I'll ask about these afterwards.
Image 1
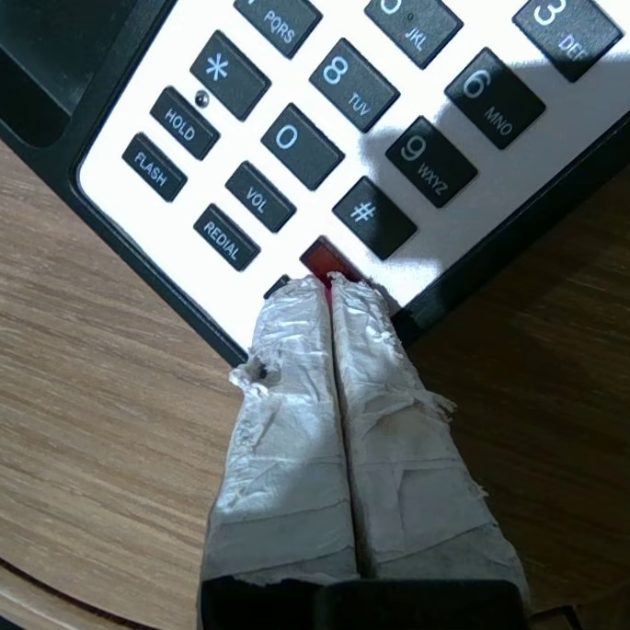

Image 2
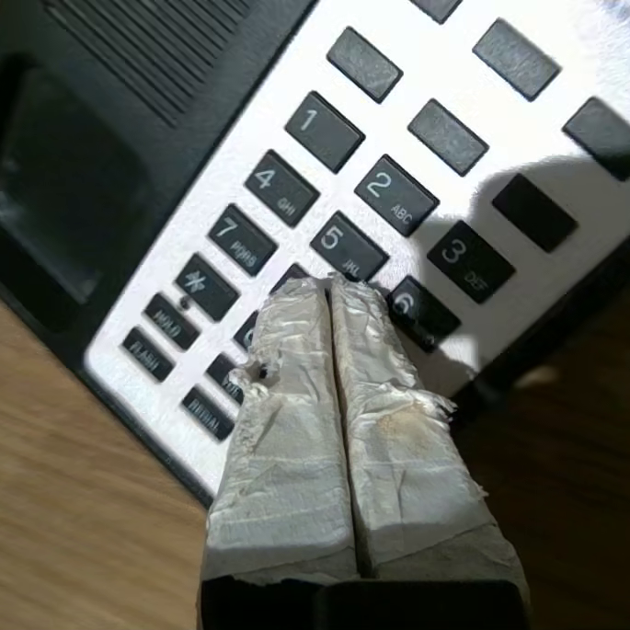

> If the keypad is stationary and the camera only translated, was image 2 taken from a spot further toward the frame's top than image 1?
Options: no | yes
yes
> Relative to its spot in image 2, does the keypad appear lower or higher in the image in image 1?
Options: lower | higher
higher
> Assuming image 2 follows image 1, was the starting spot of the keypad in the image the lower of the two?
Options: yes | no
no
